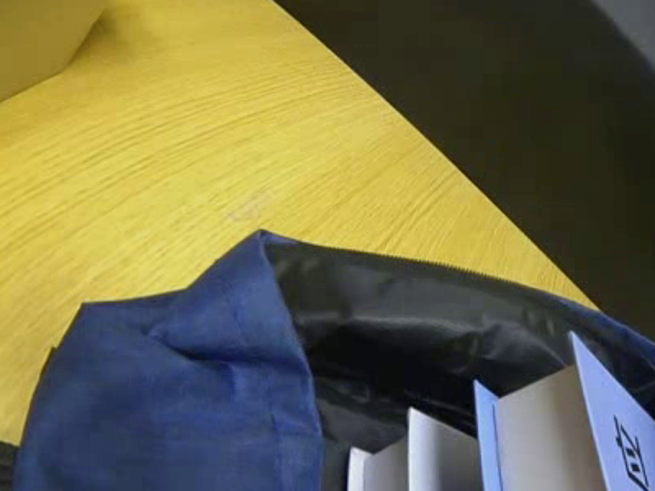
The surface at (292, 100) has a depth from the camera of 349 mm.
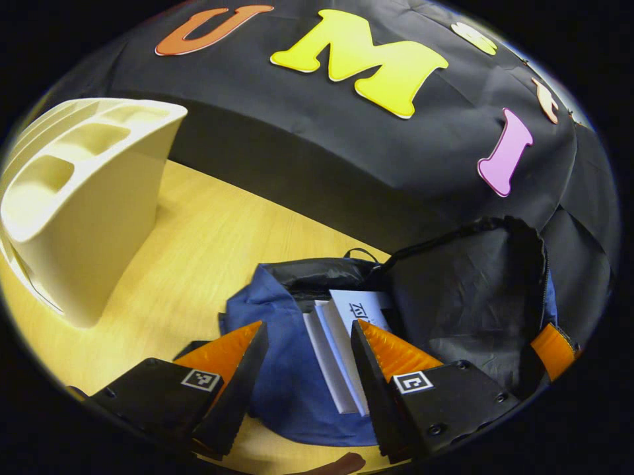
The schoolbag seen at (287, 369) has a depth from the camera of 163 mm.
